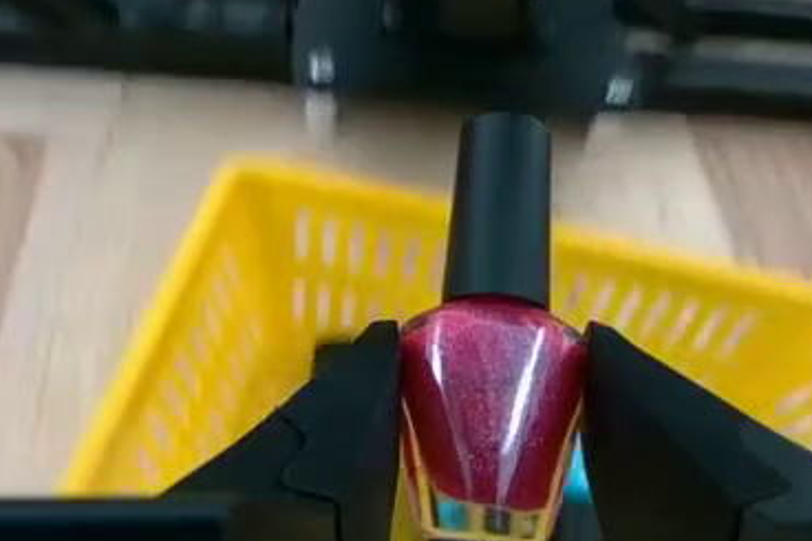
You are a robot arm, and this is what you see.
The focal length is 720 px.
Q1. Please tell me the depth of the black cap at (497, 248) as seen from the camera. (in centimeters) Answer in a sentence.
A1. From the lens, the black cap at (497, 248) is about 10.3 cm away.

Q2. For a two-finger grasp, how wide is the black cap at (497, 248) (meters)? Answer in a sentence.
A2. In reality, the black cap at (497, 248) is 0.014 m wide.

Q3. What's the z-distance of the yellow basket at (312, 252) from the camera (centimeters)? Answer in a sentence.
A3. In this image, the depth of the yellow basket at (312, 252) is roughly 18.4 cm.

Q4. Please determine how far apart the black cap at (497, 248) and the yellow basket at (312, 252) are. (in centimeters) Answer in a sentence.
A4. The black cap at (497, 248) and the yellow basket at (312, 252) are 9.0 cm apart.

